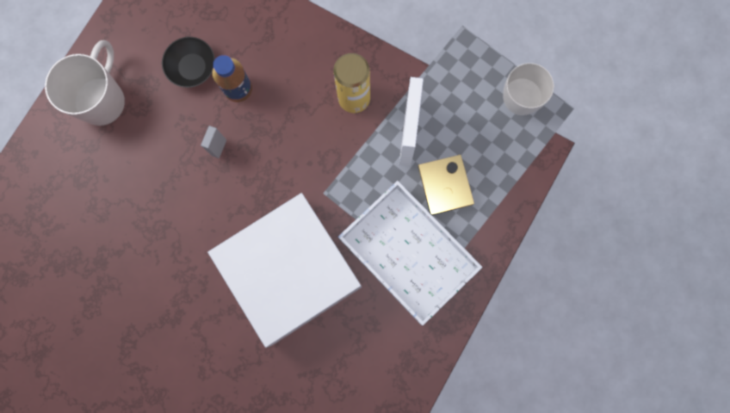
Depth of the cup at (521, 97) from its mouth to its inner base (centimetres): 5.4
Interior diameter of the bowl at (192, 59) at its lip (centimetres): 8.5
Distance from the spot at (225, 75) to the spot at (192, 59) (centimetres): 14.2
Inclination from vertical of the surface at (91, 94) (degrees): 90
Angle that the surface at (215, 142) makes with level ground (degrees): 89
